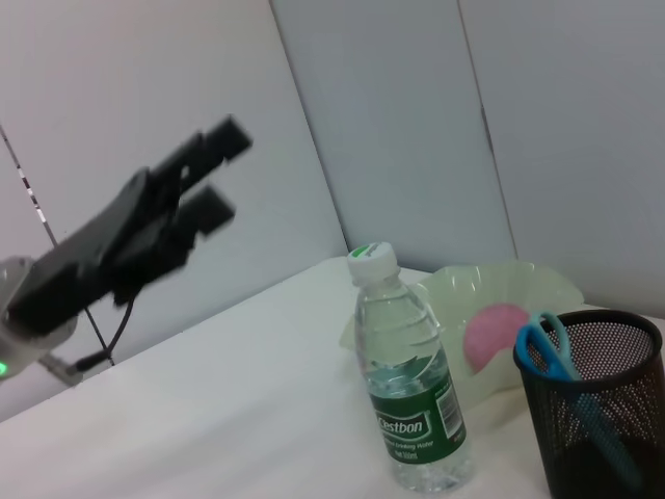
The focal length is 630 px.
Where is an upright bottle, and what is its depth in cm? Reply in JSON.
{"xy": [407, 379], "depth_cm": 41.9}
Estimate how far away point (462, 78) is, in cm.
65.7
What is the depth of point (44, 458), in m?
0.669
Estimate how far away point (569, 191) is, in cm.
60.3
